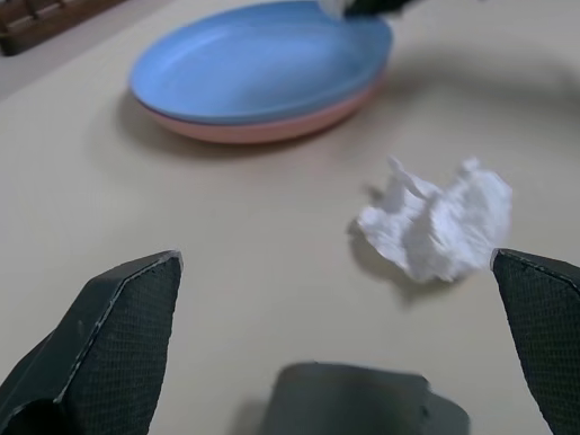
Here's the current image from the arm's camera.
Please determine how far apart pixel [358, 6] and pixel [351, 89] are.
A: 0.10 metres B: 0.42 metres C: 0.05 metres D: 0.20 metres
C
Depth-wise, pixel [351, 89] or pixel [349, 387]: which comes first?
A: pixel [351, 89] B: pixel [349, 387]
B
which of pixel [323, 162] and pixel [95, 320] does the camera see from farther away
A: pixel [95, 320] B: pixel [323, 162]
B
